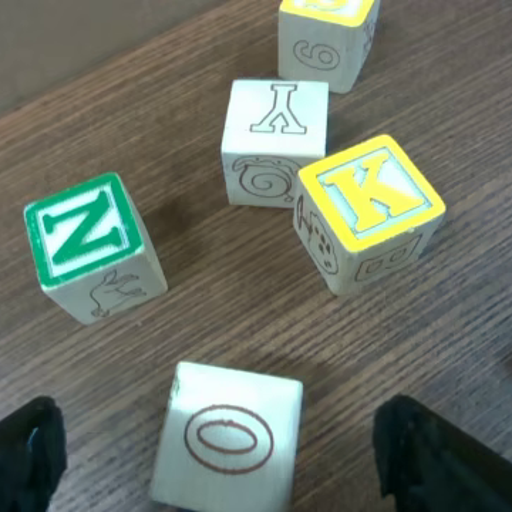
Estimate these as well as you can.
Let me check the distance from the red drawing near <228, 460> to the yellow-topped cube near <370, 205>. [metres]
I get 0.073 metres.

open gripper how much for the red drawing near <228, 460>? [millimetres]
About 20 millimetres, judging by the image.

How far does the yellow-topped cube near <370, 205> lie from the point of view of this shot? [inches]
The depth is 4.8 inches.

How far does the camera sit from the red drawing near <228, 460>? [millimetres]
Somewhere near 99 millimetres.

